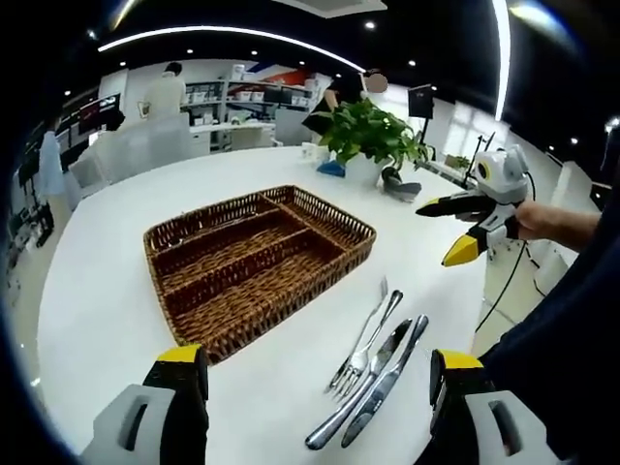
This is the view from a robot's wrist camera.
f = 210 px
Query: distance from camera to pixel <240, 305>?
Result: 0.242 m.
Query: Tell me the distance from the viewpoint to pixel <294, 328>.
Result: 0.241 m.
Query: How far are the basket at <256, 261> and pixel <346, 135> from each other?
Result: 0.547 m.
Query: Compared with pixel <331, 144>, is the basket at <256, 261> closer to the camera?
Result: Yes.
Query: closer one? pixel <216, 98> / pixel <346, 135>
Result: Pixel <346, 135>.
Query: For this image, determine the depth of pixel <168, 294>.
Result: 0.182 m.
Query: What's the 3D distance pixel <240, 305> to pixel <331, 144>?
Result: 0.607 m.
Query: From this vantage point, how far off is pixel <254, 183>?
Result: 0.579 m.
